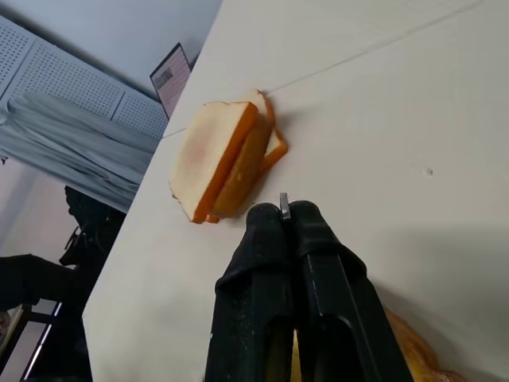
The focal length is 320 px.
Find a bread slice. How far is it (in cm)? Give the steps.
Pixel: (216, 133)
Endpoints: (180, 203), (235, 102)
Apparent span = √((235 - 180)² + (203 - 102)²) = 115 px
Physical span ≈ 10.2 cm
Depth = focal length · physical span / apparent span = 320 · 10.2 / 115 = 28.4 cm
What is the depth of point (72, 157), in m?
1.19
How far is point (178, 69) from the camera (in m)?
0.97
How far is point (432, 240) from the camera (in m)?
0.13
